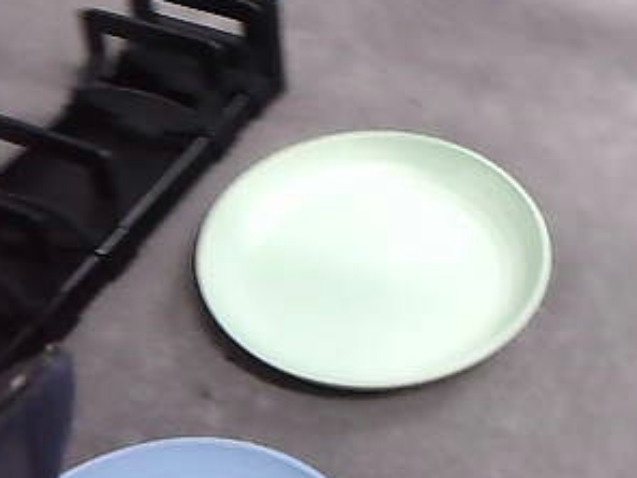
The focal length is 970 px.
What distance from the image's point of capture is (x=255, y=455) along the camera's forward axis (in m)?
0.466

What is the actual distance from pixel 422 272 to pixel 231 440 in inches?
5.83

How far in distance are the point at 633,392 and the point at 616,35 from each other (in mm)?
334

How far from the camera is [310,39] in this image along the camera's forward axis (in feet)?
2.452

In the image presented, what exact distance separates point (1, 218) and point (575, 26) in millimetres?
452

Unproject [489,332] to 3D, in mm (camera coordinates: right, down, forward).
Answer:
(94, 52, 537)

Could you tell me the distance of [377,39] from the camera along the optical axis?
744 millimetres

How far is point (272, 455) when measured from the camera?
46.3 cm

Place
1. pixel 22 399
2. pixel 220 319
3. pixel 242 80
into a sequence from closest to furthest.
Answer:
pixel 22 399 → pixel 220 319 → pixel 242 80

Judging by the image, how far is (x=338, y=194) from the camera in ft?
2.031

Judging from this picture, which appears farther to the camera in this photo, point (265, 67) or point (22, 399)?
point (265, 67)

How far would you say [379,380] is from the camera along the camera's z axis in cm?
51.8

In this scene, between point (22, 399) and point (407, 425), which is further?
point (407, 425)

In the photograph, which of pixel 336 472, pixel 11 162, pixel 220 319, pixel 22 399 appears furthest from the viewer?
pixel 11 162

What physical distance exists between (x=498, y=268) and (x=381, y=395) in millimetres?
110

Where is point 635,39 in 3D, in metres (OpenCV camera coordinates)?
(0.244, -0.153, 0.729)

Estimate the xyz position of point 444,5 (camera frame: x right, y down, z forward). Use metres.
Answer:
(0.101, -0.189, 0.774)

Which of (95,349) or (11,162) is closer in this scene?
(95,349)

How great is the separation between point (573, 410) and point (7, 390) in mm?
424

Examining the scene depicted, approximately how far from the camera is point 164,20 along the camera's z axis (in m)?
0.699

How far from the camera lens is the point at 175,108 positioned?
65.7 cm

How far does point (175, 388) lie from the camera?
527 millimetres

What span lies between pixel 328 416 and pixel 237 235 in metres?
0.132
